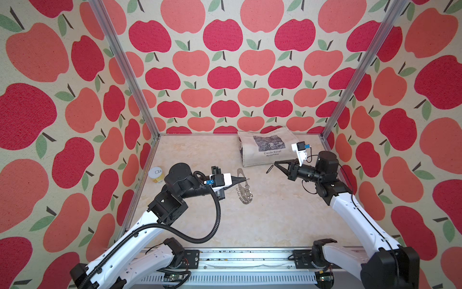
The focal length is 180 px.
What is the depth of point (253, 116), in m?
1.18
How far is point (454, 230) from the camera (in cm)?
53.0
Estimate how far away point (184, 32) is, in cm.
82.1
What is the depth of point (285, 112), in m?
1.15
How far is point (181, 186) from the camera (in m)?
0.47
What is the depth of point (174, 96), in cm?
105.7
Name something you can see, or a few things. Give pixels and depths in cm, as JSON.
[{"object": "perforated cable tray", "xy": [254, 277], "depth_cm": 71.4}, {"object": "yellow tin can", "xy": [156, 174], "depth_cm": 97.2}]
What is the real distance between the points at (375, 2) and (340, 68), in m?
0.27
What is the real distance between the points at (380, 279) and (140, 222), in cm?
57.9
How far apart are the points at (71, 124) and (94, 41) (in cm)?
37.6
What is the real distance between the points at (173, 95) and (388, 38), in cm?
109.1
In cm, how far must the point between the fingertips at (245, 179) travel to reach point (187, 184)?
18.3
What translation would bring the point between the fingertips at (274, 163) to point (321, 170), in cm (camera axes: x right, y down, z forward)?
13.2, 1.7, -12.7
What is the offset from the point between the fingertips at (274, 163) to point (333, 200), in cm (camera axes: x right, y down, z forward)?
13.6, 10.5, -19.3
